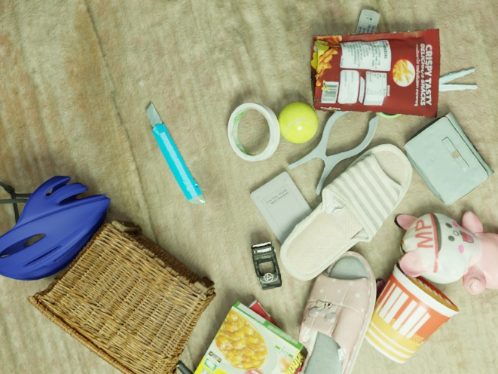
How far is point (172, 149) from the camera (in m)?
1.152
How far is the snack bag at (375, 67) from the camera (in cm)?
109.6
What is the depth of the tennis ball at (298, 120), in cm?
112.0
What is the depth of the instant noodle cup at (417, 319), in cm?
112.7
